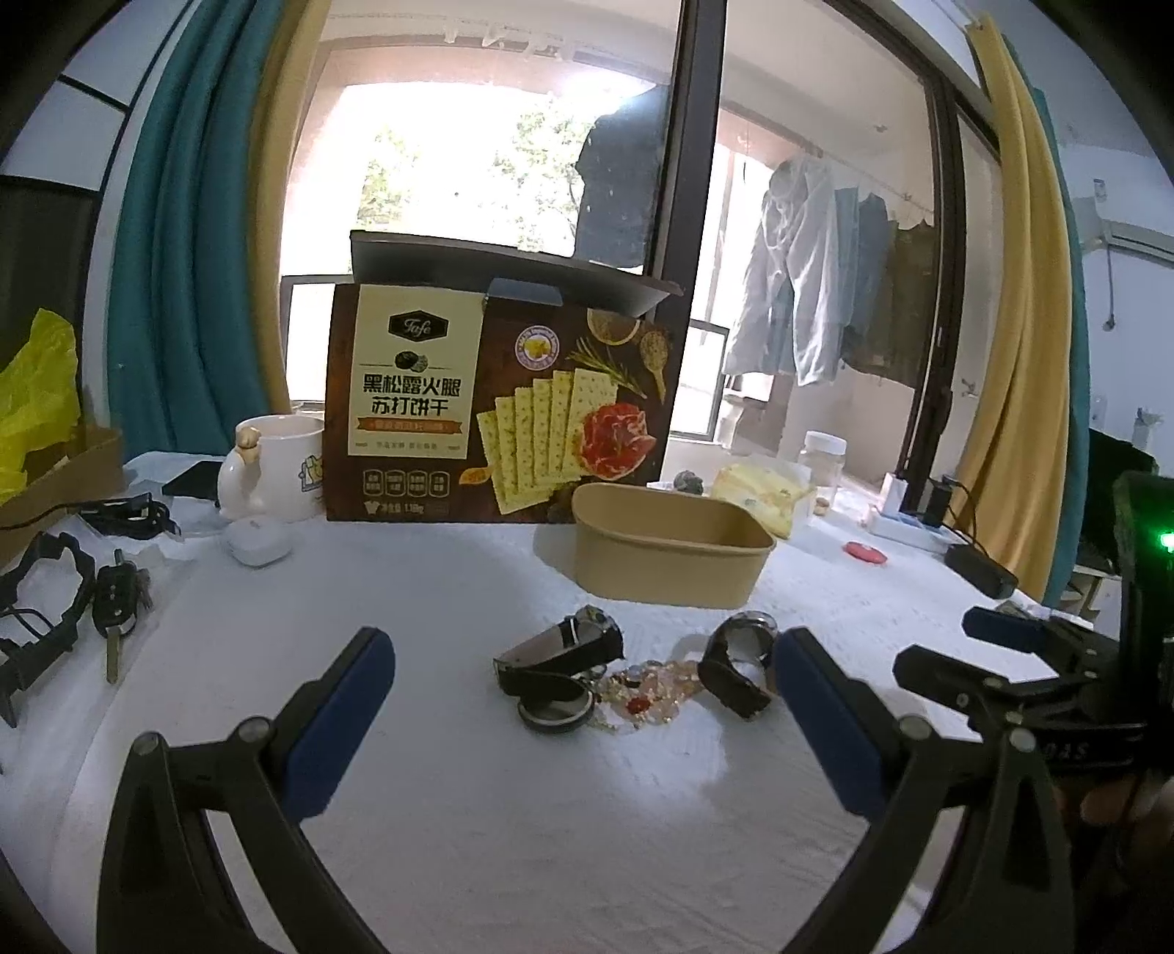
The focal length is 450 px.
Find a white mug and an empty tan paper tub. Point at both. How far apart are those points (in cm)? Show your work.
White mug: at (274, 466), depth ≈ 32.4 cm
Empty tan paper tub: at (668, 543), depth ≈ 30.7 cm
Gap in the image plane ≈ 33.0 cm
Depth gap = 32.4 - 30.7 = 1.7 cm
Total distance = √(gap in the image plane² + depth gap²) = √(33.0² + 1.7²) = 33.0 cm
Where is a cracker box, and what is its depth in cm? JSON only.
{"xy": [499, 410], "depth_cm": 38.8}
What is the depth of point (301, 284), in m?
1.619
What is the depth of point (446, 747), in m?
0.181
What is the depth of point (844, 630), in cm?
31.8
